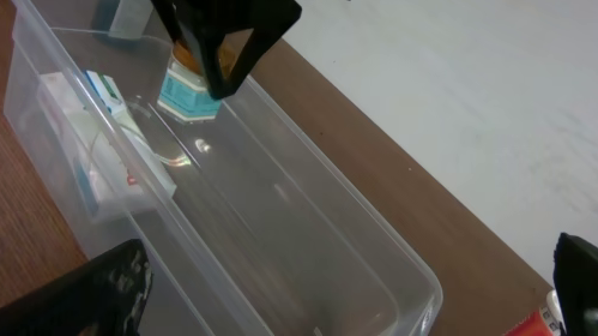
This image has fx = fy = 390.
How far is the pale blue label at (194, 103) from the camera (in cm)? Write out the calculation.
True size ≈ 3.7 cm
Edges: (162, 87), (214, 113)
Size in the image = sqrt((214 - 162)^2 + (113 - 87)^2) = 58 px
Distance from the camera = focal length * true size / size in the image = 390 * 3.7 / 58 = 24.9 cm
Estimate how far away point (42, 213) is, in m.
0.244
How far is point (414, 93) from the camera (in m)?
0.643
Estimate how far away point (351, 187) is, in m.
0.277
